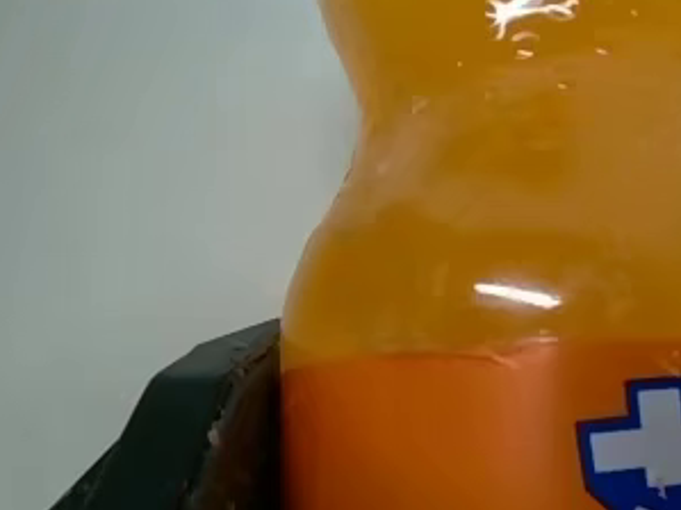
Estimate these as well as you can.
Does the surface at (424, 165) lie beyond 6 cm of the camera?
yes
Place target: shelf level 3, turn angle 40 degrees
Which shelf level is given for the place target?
Level 3
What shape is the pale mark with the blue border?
A cross or plus sign
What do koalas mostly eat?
Eucalyptus leaves
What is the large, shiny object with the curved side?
It is a bottle of orange-coloured drink with an orange label.
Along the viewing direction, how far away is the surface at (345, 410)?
7.3 cm
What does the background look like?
It is a plain, pale grey surface.
